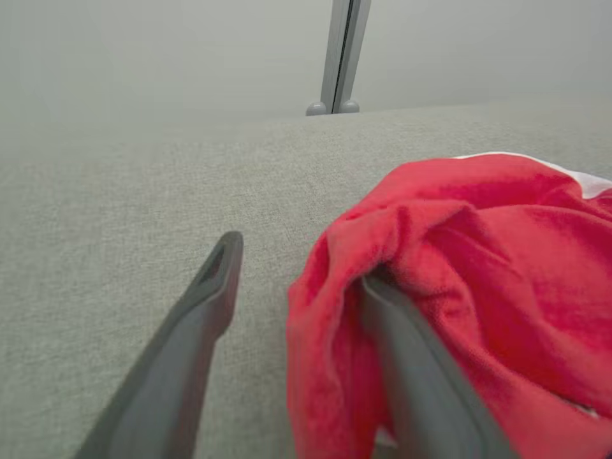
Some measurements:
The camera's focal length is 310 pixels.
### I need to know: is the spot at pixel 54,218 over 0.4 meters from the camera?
no

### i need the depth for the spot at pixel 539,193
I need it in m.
0.162

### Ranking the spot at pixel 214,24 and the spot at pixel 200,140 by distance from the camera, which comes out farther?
spot at pixel 214,24

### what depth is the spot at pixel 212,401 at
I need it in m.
0.115

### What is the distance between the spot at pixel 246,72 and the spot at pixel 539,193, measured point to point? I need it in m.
0.474

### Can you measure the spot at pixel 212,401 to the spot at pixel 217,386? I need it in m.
0.005

